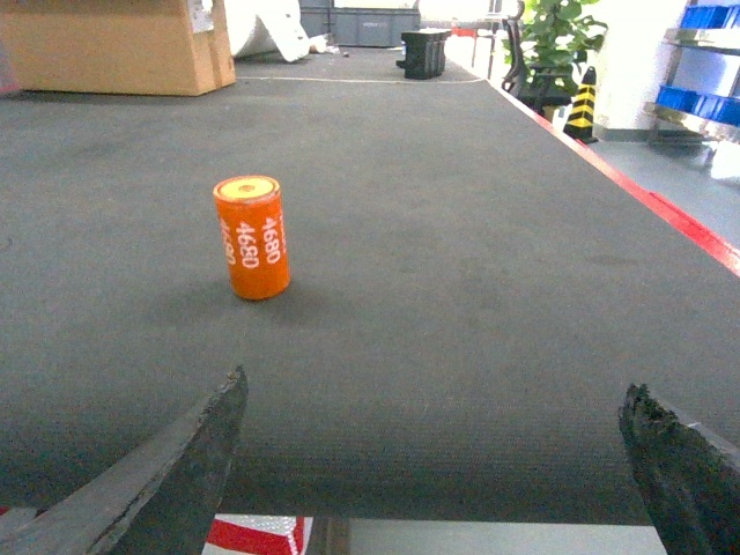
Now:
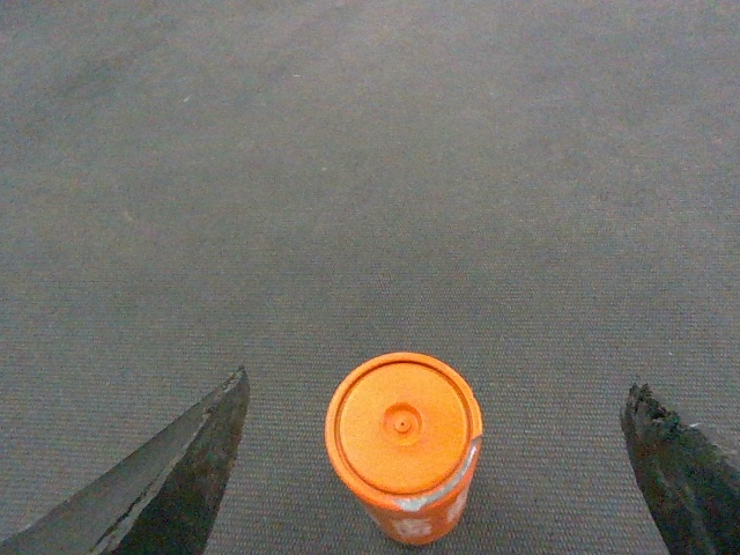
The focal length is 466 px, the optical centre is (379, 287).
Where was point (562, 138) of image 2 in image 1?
[388, 183]
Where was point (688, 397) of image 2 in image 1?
[412, 259]
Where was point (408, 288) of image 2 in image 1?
hidden
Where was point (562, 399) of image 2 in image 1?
[349, 258]
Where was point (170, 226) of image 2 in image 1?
[141, 203]
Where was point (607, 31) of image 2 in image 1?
[433, 149]
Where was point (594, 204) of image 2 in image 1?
[395, 204]
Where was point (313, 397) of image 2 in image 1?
[215, 256]
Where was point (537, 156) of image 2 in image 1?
[371, 188]
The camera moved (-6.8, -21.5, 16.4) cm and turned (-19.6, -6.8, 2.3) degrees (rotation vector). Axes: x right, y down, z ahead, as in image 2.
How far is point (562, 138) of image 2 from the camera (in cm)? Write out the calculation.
In image 1: (388, 183)
Lens distortion: small
With the camera's turn undone = (388, 183) rotated by (19.6, 6.8, -2.3) degrees = (442, -10)
Shift in y = -10 − 138 = -148 px
Pixels from centre = -10 − 287 = -297 px
Depth = (focal length × move down − pixels from centre × move ahead) ÷ shift = (466 × (-21.5) − (-297) × 16.4) ÷ (-148) = (-10019 − (-4870.8)) ÷ (-148) = -5148.2 ÷ (-148) = 34.8 cm
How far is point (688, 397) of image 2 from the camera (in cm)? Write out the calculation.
In image 1: (412, 259)
Lens distortion: small
With the camera's turn undone = (412, 259) rotated by (19.6, 6.8, -2.3) degrees = (469, 84)
Shift in y = 84 − 397 = -313 px
Pixels from centre = 84 − 287 = -203 px
Depth = (focal length × move down − pixels from centre × move ahead) ÷ shift = (466 × (-21.5) − (-203) × 16.4) ÷ (-313) = (-10019 − (-3329.2)) ÷ (-313) = -6689.8 ÷ (-313) = 21.4 cm
